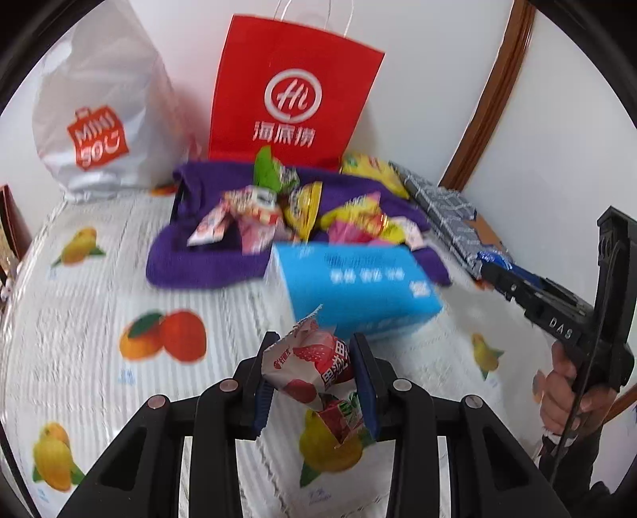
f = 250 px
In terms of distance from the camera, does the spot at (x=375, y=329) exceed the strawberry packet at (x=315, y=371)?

Yes.

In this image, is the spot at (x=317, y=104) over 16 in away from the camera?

No.

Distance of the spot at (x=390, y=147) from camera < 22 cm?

No.

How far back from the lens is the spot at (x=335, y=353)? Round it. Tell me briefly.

Along the camera's viewing axis, the spot at (x=335, y=353) is 10 cm out.

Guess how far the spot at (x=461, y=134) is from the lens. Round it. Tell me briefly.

Along the camera's viewing axis, the spot at (x=461, y=134) is 55 cm out.

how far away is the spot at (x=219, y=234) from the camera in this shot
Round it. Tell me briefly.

Measured from the camera, the spot at (x=219, y=234) is 22 cm away.

